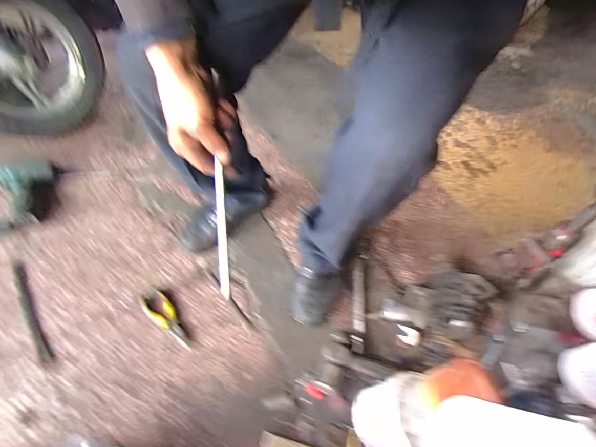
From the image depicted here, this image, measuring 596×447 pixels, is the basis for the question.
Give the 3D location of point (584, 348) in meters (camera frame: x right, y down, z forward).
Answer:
(0.368, 0.160, 0.417)

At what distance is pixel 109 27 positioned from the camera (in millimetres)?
1433

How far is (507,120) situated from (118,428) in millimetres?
1552

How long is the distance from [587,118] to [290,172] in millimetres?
1283

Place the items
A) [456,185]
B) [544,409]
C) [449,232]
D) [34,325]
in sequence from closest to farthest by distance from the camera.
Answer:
1. [544,409]
2. [34,325]
3. [449,232]
4. [456,185]

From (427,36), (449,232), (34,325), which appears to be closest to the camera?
(427,36)

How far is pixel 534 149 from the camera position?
46.83 inches

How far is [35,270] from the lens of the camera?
733 millimetres

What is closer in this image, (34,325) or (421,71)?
(421,71)

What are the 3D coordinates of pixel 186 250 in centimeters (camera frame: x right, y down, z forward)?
(-27.2, 6.5, 78.8)

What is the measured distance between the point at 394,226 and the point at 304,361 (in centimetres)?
43.0

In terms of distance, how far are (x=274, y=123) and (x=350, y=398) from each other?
0.852 m

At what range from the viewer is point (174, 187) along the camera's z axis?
3.035 ft

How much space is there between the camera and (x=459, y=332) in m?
0.680

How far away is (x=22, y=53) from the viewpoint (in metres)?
0.822

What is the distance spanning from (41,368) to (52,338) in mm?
62

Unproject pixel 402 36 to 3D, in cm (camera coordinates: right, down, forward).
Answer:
(11.2, -20.1, 34.9)

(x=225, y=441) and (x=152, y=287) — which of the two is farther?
(x=152, y=287)

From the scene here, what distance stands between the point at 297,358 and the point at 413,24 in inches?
24.60

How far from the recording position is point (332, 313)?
2.278ft

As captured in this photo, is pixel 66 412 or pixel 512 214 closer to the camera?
pixel 66 412

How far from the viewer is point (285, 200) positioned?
0.896 m

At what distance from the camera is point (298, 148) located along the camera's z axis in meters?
1.129
